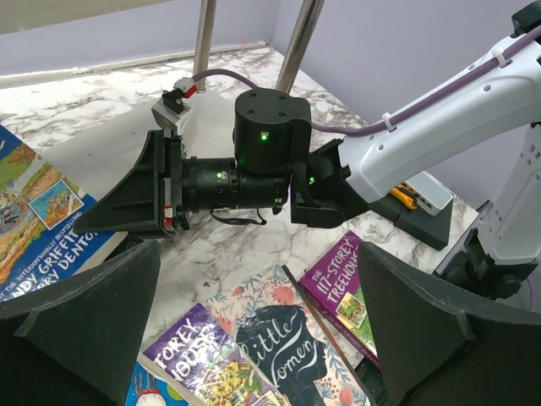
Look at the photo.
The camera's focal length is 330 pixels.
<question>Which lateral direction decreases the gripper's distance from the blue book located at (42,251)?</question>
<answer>left</answer>
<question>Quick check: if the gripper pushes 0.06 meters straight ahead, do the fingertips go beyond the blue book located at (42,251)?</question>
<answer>no</answer>
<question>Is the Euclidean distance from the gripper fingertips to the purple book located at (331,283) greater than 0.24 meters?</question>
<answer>yes</answer>
